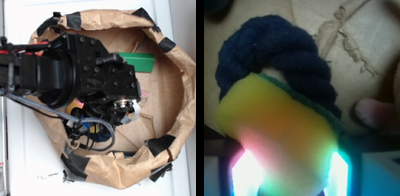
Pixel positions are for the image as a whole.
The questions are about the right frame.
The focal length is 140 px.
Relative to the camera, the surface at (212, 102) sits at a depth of 0.07 m.
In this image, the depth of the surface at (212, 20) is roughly 0.07 m.
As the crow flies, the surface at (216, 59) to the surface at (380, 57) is 0.09 m.
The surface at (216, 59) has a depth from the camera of 0.07 m.
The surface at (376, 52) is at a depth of 0.07 m.
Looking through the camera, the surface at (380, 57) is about 0.07 m away.
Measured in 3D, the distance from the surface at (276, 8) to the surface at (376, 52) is 0.05 m.
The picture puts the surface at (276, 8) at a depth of 0.07 m.
